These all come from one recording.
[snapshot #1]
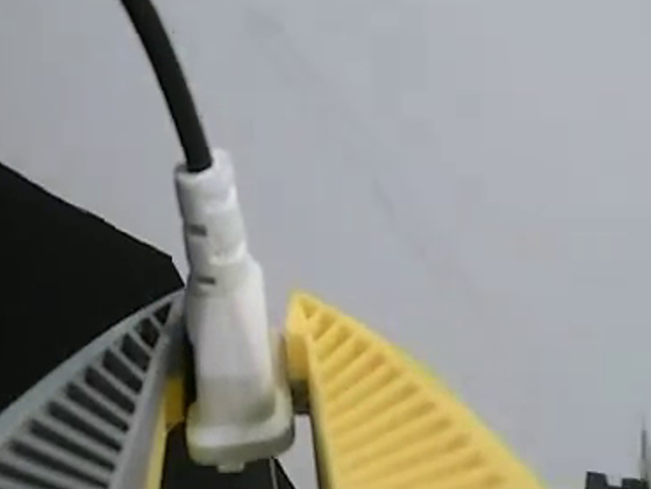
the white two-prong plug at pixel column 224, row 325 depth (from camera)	11 centimetres
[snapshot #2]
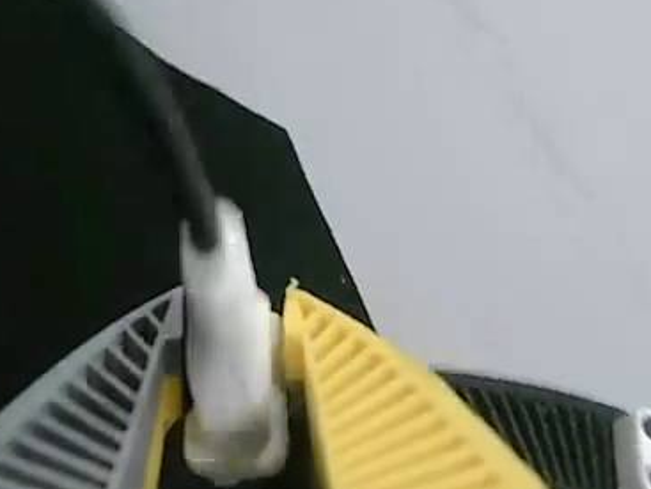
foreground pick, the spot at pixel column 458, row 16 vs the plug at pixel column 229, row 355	The plug at pixel column 229, row 355
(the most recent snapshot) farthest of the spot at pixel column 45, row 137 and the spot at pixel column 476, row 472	The spot at pixel column 45, row 137
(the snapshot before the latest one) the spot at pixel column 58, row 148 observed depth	66 centimetres
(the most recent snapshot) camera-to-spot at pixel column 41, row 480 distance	8 centimetres
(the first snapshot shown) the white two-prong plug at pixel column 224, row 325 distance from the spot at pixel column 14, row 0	62 centimetres
